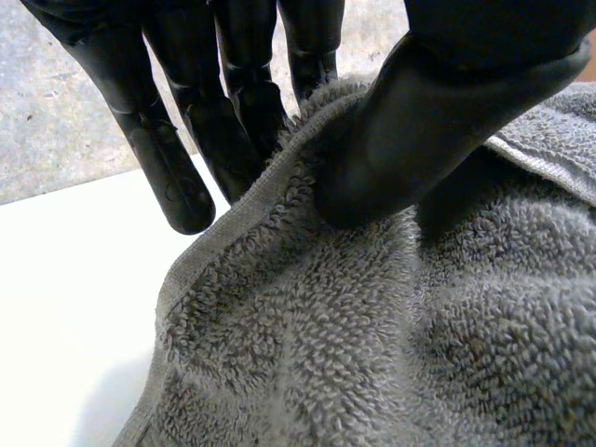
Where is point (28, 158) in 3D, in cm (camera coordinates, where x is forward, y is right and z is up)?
(48.0, -35.8, 9.0)

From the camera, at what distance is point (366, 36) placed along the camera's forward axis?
0.741 metres

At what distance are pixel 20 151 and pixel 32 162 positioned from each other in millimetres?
18

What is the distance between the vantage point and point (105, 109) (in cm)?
51.5

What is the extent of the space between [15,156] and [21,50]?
0.131 meters

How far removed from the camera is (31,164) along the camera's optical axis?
0.482 metres

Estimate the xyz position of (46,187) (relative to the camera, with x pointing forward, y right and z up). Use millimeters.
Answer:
(498, -347, 54)

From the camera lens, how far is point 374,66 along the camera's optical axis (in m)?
0.773

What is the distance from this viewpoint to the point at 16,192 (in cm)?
48.1

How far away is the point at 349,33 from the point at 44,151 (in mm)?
570

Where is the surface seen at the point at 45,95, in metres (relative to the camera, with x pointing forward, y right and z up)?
(0.472, -0.330, 0.171)

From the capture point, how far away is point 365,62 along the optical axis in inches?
29.79

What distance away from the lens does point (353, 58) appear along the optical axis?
73.5 cm

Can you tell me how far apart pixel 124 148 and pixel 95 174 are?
0.056m

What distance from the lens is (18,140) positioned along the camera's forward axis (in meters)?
0.468

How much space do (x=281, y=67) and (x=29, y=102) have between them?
38.7 cm

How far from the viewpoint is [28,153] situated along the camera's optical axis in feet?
1.568
